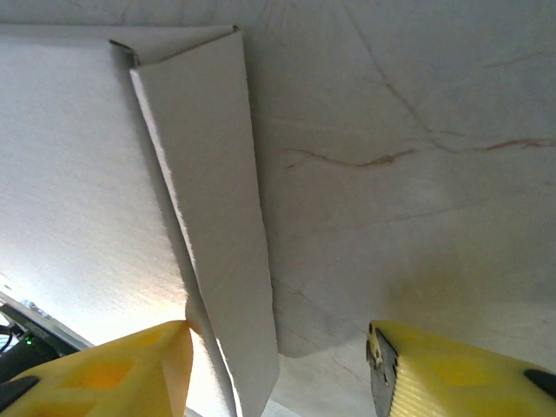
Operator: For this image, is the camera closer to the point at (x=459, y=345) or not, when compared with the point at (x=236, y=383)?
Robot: yep
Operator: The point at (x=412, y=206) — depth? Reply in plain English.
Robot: Roughly 7.3 cm from the viewpoint.
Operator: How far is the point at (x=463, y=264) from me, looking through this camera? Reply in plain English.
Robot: Maybe 7.5 cm.
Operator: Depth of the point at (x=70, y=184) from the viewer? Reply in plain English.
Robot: It's 8.6 cm away.
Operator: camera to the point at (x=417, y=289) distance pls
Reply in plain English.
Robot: Close to 8.6 cm.
